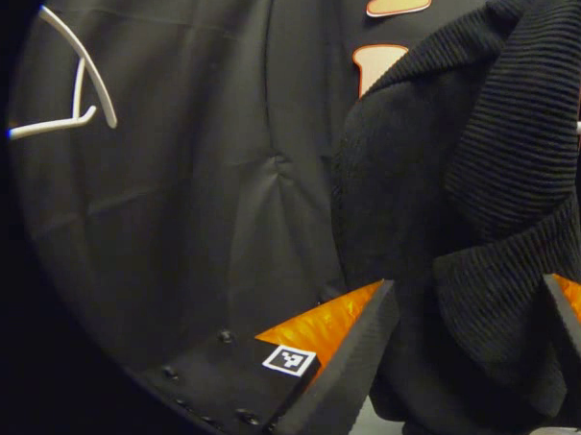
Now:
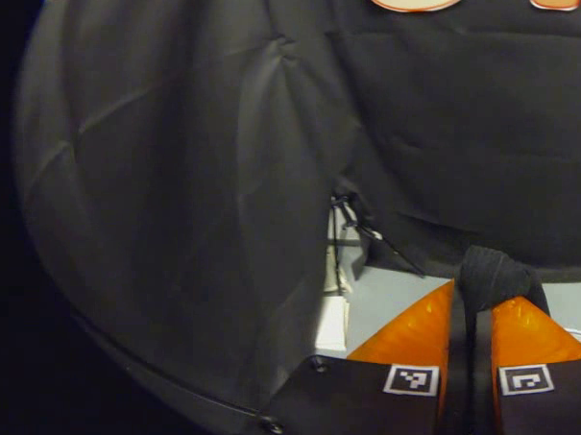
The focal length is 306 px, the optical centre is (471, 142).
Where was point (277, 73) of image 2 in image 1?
[273, 190]
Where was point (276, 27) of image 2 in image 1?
[274, 143]
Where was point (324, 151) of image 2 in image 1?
[313, 264]
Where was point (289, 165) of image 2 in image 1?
[279, 274]
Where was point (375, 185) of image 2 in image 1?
hidden
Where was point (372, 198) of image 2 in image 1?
hidden
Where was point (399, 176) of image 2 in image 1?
hidden
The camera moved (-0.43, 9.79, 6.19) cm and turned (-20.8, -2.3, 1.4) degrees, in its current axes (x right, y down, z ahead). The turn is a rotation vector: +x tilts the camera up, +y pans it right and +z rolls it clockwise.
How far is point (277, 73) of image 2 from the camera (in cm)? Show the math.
In image 1: (273, 190)
Lens distortion: too large to triangulate
Estimated depth ≈ 66.6 cm
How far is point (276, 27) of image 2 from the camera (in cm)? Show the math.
In image 1: (274, 143)
Lens distortion: too large to triangulate
Estimated depth ≈ 62.4 cm
